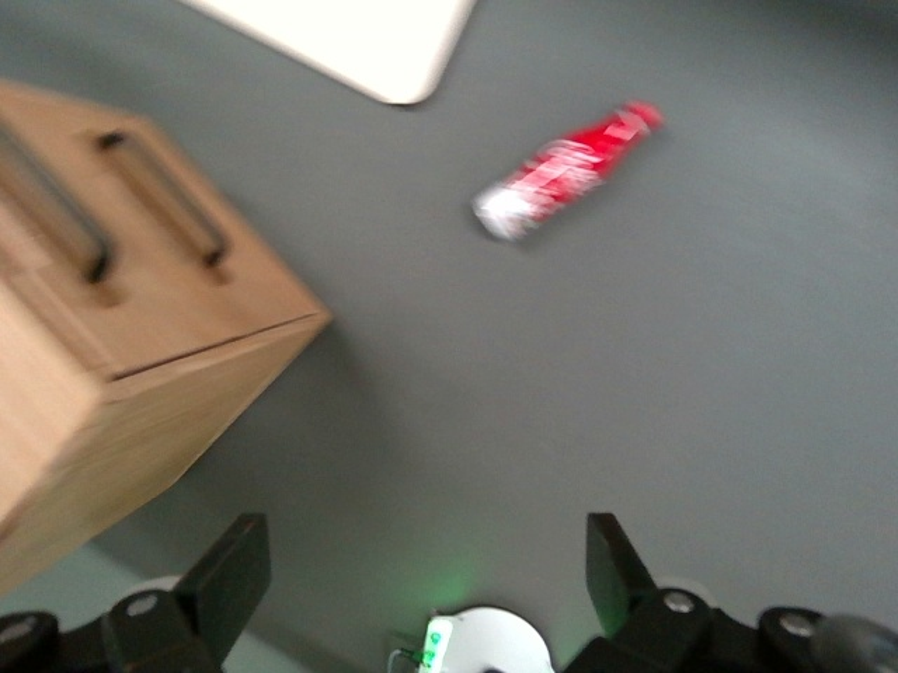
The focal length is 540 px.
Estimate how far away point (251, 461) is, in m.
0.731
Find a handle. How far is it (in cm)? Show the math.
Position in the image: (132, 157)
Edge pixels: (109, 134), (223, 255)
Apparent size = √((223 − 109)² + (255 − 134)²) = 166 px
Real size ≈ 16.9 cm
Depth = focal length × real size ÷ apparent size = 540 × 16.9 ÷ 166 = 55.0 cm
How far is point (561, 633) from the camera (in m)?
0.700
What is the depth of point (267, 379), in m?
0.661
